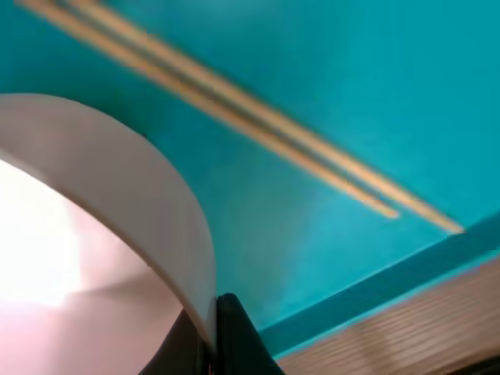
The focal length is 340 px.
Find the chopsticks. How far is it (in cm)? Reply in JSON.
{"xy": [244, 109], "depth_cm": 16.5}
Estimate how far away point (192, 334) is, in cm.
6.8
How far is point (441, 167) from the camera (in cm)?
18.4
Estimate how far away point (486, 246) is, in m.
0.19
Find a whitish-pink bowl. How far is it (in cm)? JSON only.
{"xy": [36, 229], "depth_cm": 13.4}
